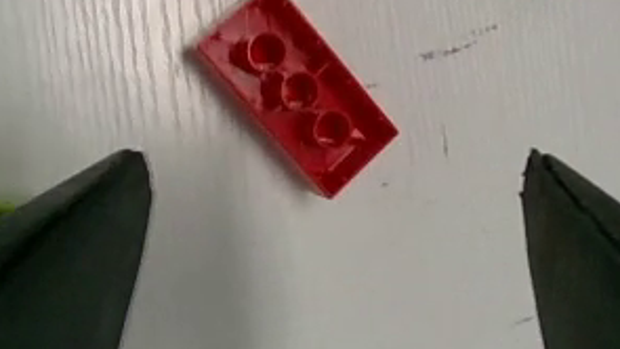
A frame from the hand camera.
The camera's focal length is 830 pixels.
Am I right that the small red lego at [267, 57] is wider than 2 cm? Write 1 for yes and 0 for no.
1
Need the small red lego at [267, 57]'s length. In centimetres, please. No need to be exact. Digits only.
6
